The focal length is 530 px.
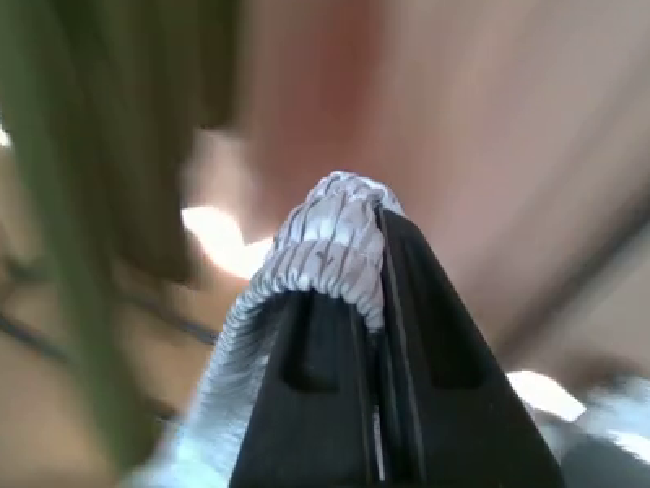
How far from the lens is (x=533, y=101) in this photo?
0.60 meters

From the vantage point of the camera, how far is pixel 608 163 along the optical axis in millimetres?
625

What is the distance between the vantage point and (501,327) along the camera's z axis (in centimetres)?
88.6

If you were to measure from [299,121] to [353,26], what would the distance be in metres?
0.16

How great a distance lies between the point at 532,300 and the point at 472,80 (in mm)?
380

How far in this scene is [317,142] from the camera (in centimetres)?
75.3

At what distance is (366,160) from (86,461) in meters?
0.60

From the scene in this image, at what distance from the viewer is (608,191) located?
0.65 meters

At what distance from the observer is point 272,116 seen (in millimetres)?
749

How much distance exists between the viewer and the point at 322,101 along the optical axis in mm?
700

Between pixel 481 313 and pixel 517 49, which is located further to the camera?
pixel 481 313

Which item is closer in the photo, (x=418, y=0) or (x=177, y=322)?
(x=418, y=0)

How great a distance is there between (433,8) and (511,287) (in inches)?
17.49

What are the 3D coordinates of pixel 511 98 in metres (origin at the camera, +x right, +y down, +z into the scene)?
(0.216, -0.169, 0.612)

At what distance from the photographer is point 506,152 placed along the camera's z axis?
66.4 cm

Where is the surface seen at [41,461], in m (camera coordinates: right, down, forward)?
(-0.412, 0.316, 0.756)

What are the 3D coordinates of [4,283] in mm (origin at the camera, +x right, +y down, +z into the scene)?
(-544, 68, 886)

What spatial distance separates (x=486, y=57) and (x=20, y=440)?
821 millimetres

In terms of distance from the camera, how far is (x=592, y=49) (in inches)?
21.46
